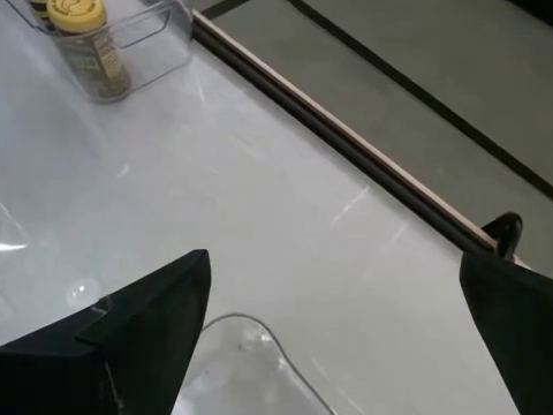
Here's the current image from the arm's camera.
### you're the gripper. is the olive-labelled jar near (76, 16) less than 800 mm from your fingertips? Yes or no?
yes

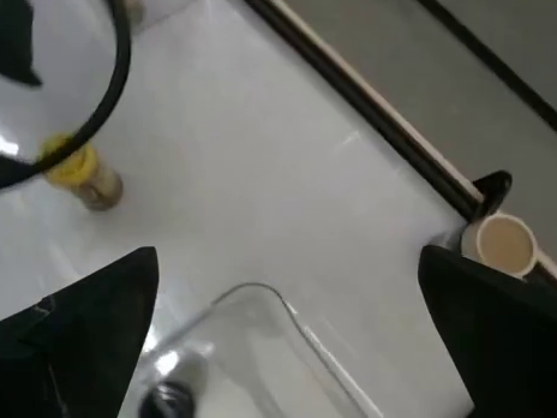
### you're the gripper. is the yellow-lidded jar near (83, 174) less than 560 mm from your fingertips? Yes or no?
yes

